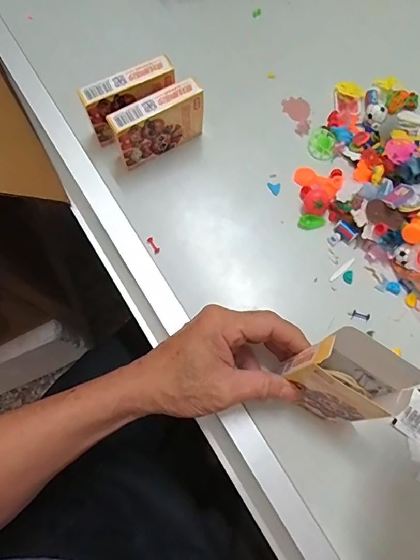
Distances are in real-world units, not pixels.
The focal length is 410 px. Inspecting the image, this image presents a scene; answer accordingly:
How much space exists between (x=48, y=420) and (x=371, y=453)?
0.270m

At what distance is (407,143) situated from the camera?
405mm

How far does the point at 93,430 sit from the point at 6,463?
62 millimetres

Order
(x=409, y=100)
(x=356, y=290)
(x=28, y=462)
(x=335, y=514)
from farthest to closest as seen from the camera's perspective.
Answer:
(x=409, y=100)
(x=356, y=290)
(x=335, y=514)
(x=28, y=462)

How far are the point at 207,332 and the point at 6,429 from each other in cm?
16.5

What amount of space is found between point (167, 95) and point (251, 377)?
0.863ft

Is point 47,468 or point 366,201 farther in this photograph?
point 366,201

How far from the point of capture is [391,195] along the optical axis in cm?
39.2

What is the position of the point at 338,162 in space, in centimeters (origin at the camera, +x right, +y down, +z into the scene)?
(13.6, -12.5, 43.6)

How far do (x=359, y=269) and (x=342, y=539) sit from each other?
238 millimetres

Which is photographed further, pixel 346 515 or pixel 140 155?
pixel 140 155

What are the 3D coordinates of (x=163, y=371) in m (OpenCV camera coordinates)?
(-0.036, 0.070, 0.314)

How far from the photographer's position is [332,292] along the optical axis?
399mm

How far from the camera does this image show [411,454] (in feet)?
1.177

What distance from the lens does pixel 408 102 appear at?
45.1 centimetres

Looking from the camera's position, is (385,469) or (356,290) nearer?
(385,469)

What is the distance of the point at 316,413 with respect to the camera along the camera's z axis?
0.352 m

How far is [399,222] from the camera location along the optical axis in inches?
15.33

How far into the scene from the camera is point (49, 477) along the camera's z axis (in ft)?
1.019

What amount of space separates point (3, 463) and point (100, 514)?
6.51 inches

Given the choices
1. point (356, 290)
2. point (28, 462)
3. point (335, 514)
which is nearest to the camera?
point (28, 462)

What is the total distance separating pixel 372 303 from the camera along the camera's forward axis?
1.299ft

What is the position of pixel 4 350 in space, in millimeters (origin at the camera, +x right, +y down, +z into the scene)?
(-380, 130, 756)
